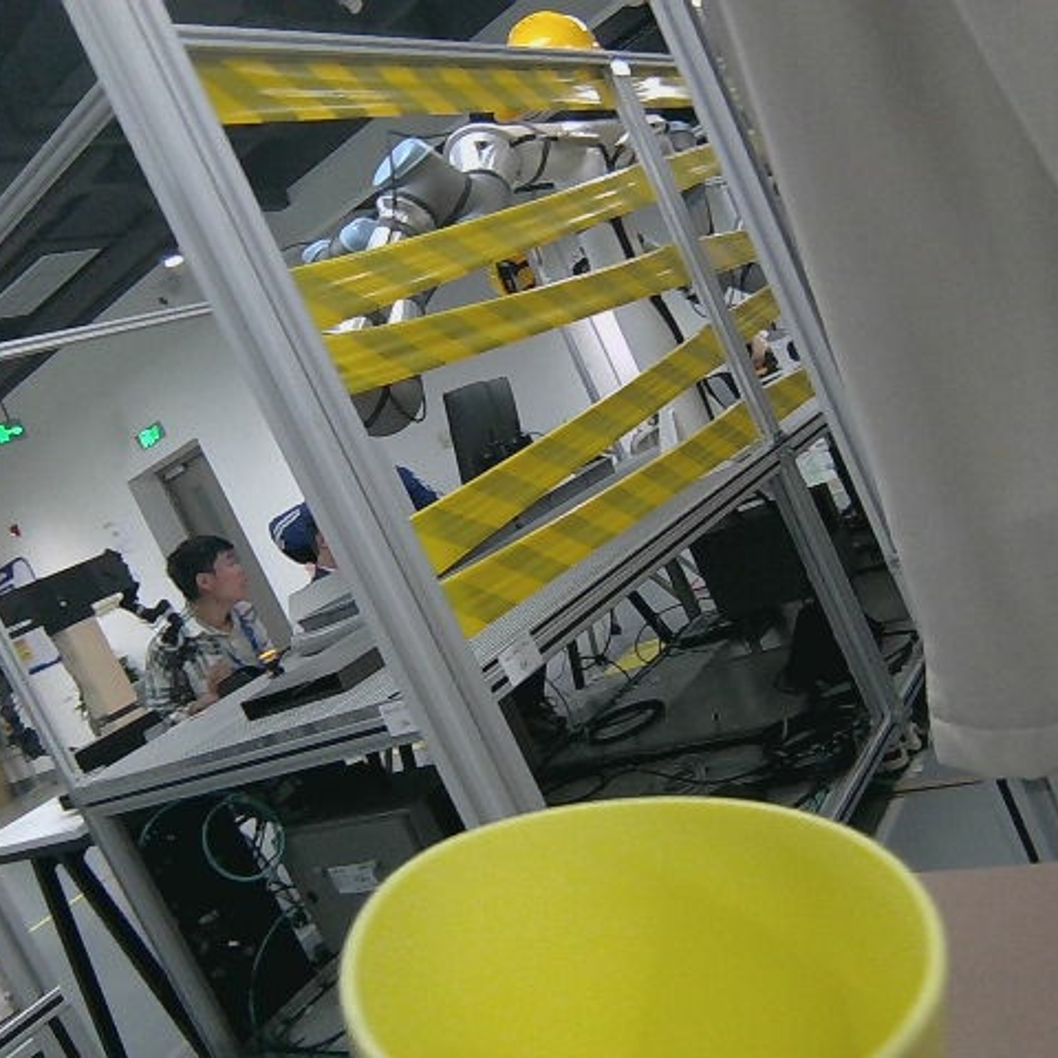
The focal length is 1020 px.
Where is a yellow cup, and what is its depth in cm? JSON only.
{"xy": [684, 926], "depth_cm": 16.6}
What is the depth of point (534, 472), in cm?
167.5
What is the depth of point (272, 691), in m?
1.859
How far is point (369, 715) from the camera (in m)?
1.511
